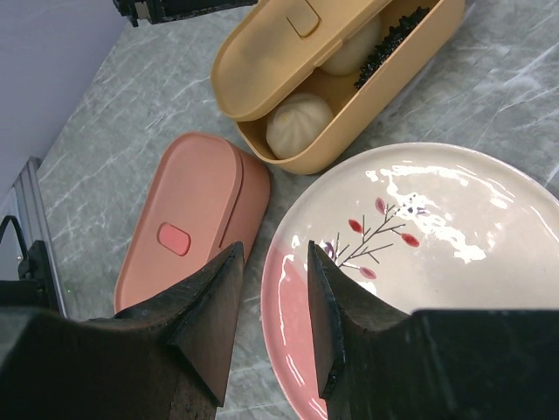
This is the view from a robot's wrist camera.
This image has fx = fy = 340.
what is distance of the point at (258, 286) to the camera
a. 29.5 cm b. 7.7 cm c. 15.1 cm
a. 29.5 cm
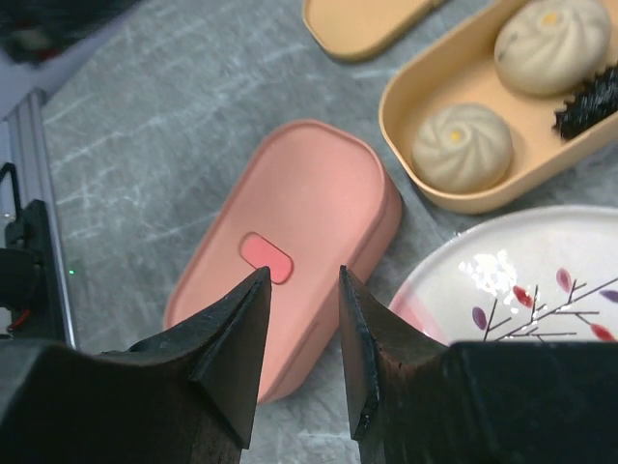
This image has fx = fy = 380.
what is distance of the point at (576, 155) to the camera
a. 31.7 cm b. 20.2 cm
b. 20.2 cm
